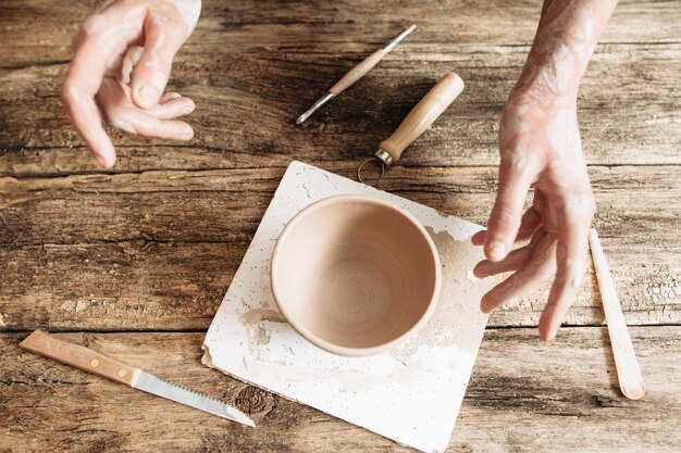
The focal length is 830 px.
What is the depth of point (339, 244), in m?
0.691
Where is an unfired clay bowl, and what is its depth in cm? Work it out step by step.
Position in the image: (356, 274)
Endpoints: (273, 259), (438, 291)
Apparent size = sqrt((438 - 273)^2 + (291 - 259)^2) = 168 px
Physical size ≈ 13.7 cm
Depth = focal length * physical size / apparent size = 830 * 13.7 / 168 = 67.7 cm
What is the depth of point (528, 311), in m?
0.698
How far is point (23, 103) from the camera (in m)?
0.763
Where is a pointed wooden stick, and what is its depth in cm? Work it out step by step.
Position in the image: (617, 326)
Endpoints: (591, 230), (634, 398)
Apparent size = sqrt((634 - 591)^2 + (398 - 230)^2) = 173 px
Physical size ≈ 14.3 cm
Depth = focal length * physical size / apparent size = 830 * 14.3 / 173 = 68.6 cm
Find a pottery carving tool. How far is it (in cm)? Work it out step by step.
Position in the image: (126, 376)
Endpoints: (26, 339), (255, 424)
Apparent size = sqrt((255 - 26)^2 + (424 - 339)^2) = 244 px
Physical size ≈ 19.6 cm
Depth = focal length * physical size / apparent size = 830 * 19.6 / 244 = 66.7 cm
